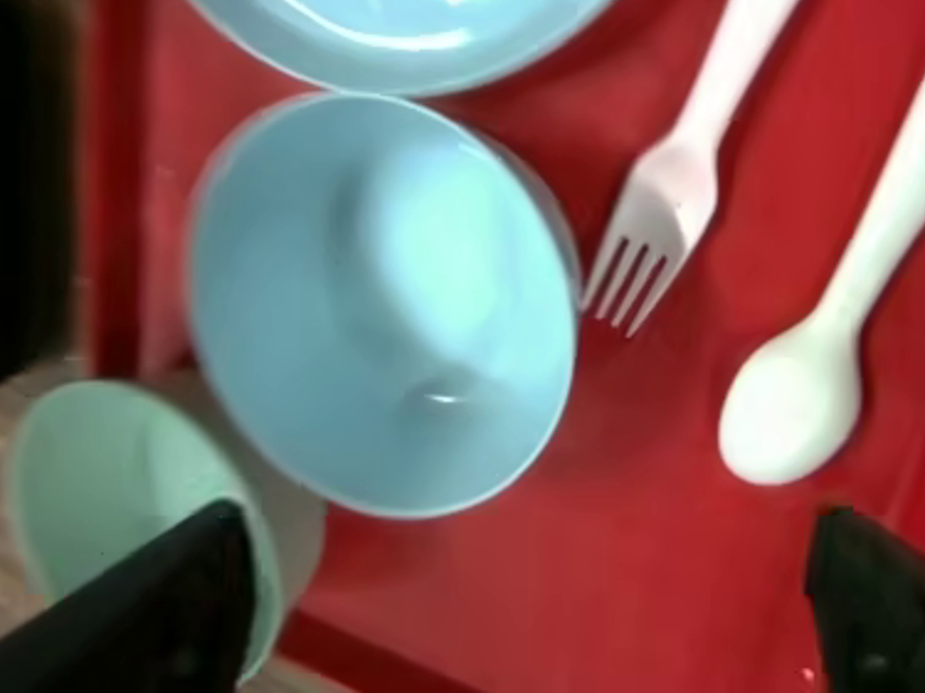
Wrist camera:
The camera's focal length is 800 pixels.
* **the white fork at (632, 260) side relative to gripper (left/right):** right
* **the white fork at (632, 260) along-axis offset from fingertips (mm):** 135
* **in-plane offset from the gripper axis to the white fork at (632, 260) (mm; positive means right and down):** (29, 27)
